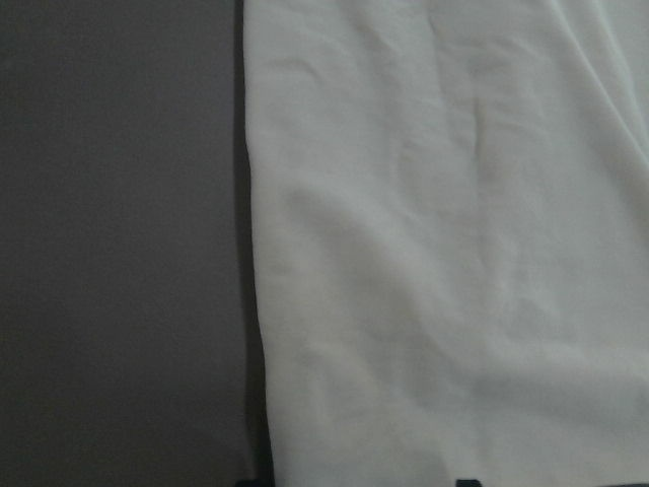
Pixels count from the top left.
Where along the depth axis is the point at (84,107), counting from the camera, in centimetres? Around 14.8 cm.
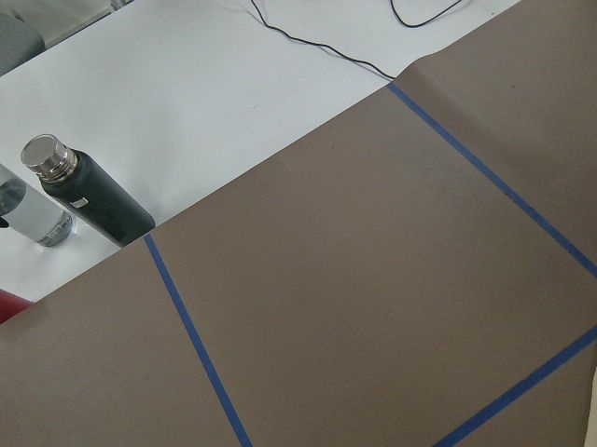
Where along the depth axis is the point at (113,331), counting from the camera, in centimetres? Around 52.8 cm.
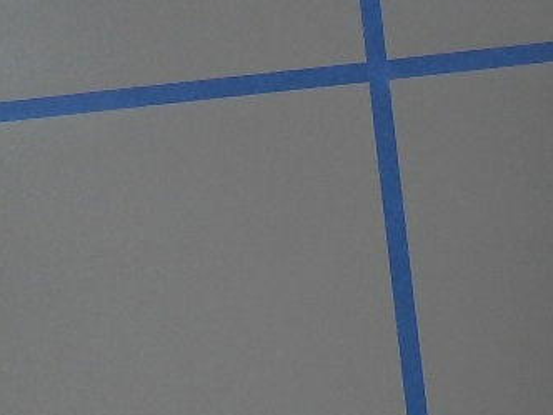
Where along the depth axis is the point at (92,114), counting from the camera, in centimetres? Around 39.0 cm.
